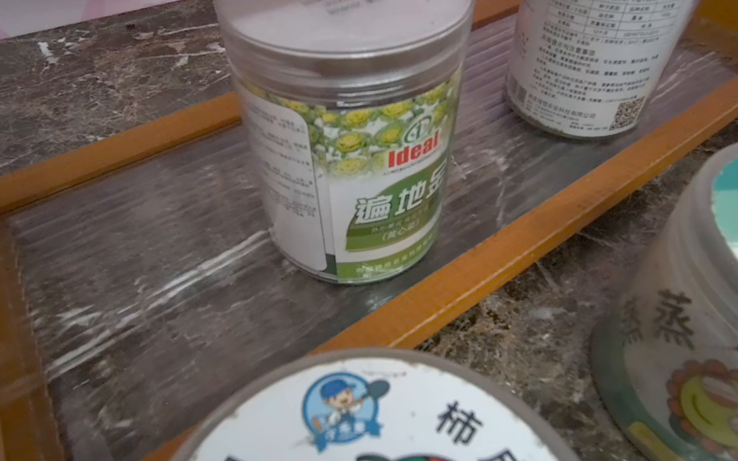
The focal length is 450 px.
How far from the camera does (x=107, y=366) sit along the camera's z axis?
0.190m

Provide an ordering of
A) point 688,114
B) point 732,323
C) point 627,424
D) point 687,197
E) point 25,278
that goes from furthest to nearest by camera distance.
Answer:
point 688,114 → point 25,278 → point 627,424 → point 687,197 → point 732,323

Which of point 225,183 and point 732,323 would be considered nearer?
point 732,323

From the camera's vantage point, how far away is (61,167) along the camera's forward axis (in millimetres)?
240

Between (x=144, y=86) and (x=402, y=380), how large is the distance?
1.050ft

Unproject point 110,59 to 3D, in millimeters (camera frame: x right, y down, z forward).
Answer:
(-194, -120, 347)

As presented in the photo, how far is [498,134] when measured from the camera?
273 millimetres

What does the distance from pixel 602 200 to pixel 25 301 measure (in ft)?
0.887

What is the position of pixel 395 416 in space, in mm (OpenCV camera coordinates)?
(4, 28, 72)

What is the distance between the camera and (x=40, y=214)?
0.776 ft

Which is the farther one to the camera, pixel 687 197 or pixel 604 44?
pixel 604 44

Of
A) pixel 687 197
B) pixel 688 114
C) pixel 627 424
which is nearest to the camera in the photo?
pixel 687 197

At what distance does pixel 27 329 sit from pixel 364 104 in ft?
0.569

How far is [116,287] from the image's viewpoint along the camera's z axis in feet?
0.702

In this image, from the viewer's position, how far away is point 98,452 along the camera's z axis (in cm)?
16.9

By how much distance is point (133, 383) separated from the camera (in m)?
0.186

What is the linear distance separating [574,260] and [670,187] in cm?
8.8

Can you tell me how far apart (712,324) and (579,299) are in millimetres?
86

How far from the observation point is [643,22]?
0.209 metres

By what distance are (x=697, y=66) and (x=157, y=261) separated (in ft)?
1.245

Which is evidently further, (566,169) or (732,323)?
(566,169)

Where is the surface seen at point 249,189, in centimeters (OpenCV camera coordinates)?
(-6.5, -2.1, 25.0)

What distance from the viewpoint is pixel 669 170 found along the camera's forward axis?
0.876ft
